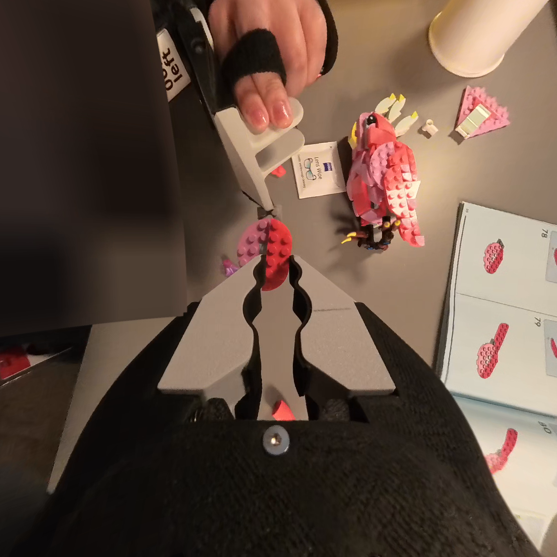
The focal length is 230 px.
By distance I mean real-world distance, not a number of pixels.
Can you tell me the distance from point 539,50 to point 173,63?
40.7 centimetres

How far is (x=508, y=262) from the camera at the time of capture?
9.55 inches

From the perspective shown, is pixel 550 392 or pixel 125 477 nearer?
pixel 125 477

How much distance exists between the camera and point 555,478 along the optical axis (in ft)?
0.665

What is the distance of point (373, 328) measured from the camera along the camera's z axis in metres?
0.083

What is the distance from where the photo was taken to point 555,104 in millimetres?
266

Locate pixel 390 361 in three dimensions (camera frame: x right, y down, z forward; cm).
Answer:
(3.4, 2.5, 7.1)

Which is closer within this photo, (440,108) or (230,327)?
(230,327)

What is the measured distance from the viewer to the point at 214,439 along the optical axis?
0.050 meters

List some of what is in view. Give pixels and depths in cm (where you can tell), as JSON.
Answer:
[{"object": "round studded brick assembly", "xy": [265, 249]}, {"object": "grey table", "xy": [392, 286], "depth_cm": 23.6}, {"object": "pink wedge plate", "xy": [470, 104], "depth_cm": 25.7}, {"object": "white sachet", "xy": [317, 170], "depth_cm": 24.1}, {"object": "open instruction booklet", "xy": [497, 301], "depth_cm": 23.6}, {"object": "paper cup", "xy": [476, 32], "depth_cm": 23.0}]

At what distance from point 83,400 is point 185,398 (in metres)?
0.225

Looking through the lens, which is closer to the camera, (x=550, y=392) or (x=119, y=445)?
(x=119, y=445)

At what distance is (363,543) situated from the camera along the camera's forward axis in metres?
0.038

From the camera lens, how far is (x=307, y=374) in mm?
70

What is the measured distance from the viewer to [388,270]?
0.780 feet

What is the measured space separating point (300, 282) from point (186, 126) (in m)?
0.234

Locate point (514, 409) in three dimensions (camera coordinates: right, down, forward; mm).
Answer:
(228, 126, 226)

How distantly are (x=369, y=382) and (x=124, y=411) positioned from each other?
0.214 feet
